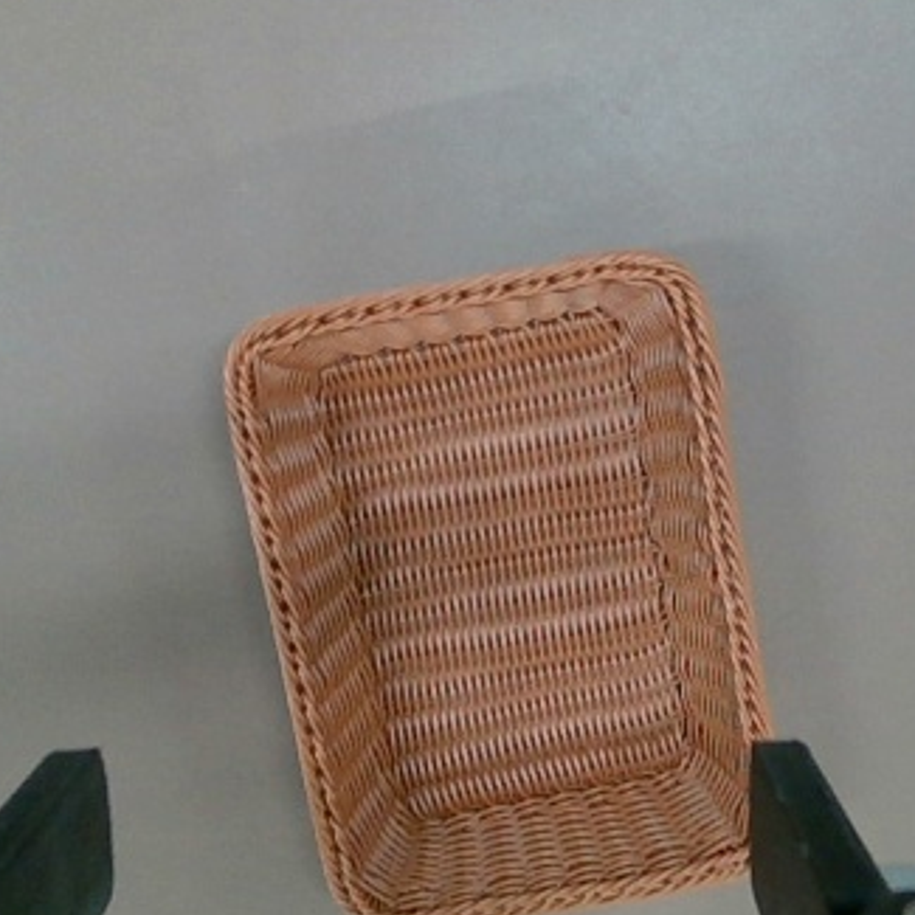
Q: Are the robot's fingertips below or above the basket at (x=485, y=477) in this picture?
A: below
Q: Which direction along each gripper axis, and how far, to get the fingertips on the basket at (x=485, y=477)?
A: 0.6 centimeters right; 5.2 centimeters down; 43.7 centimeters forward
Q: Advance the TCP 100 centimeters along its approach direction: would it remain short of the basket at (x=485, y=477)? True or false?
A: false
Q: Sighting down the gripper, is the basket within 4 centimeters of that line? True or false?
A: false
